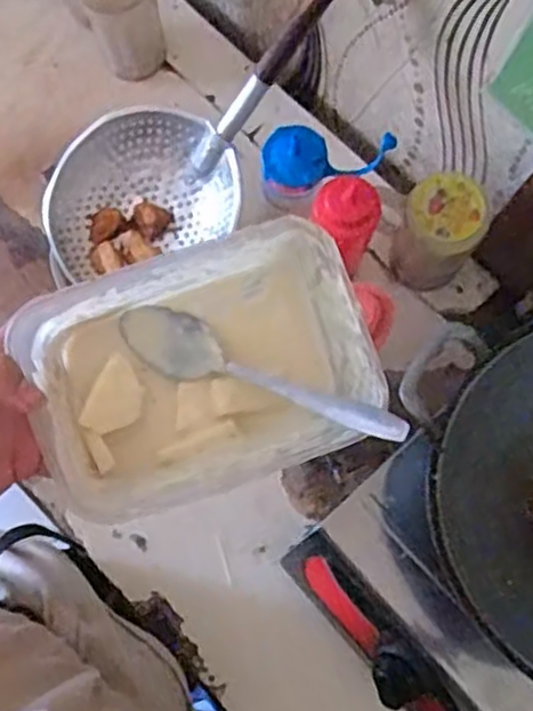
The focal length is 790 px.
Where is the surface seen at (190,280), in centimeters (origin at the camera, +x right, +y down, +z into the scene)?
(-4.3, -4.2, 44.4)

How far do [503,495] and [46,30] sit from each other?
71.2 centimetres

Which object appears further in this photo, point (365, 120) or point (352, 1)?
point (365, 120)

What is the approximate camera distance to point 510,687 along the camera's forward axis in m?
0.670

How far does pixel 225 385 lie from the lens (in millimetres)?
452

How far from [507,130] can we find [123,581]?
0.554m

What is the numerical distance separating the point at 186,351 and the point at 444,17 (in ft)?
1.303

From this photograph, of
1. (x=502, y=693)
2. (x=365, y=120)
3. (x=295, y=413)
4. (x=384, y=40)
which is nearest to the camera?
(x=295, y=413)

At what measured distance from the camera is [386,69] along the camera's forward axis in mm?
772

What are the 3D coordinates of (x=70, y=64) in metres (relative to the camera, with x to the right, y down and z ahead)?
(-0.230, -0.339, 0.919)

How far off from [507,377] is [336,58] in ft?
1.201

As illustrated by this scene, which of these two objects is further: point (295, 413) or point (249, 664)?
point (249, 664)

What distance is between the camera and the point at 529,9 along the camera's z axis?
59.6 cm

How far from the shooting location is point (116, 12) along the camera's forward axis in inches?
31.00

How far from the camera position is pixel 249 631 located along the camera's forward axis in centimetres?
78.1

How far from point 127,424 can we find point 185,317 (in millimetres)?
70

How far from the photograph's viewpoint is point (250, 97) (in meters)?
0.728

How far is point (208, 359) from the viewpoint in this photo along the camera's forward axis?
1.474ft

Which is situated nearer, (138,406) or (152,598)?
(138,406)

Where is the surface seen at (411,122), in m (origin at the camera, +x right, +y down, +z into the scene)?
(0.143, -0.231, 0.809)

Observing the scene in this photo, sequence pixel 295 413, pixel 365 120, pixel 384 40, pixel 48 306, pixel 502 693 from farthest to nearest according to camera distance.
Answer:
pixel 365 120 > pixel 384 40 > pixel 502 693 > pixel 295 413 > pixel 48 306

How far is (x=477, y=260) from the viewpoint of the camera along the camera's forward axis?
2.768ft

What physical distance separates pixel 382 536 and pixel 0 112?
2.095 ft
